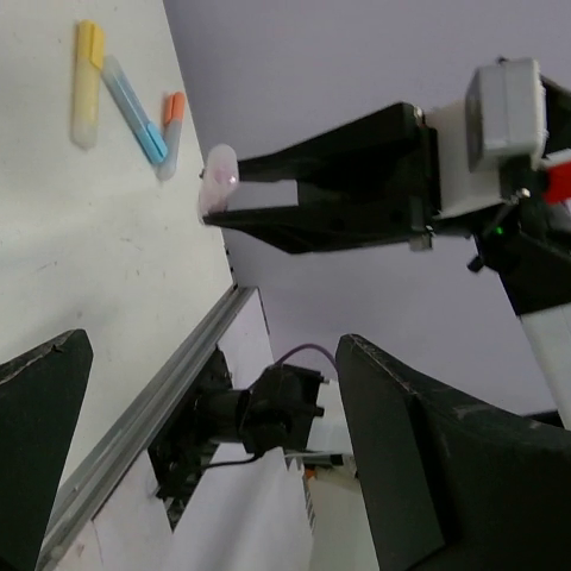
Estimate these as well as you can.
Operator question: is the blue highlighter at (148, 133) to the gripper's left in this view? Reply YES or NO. YES.
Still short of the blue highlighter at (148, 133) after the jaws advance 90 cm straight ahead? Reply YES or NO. NO.
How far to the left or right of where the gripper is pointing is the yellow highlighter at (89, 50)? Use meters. 0.120 m to the left to line up with the yellow highlighter at (89, 50).
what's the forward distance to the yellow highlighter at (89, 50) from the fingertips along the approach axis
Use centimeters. 34.2 cm ahead.
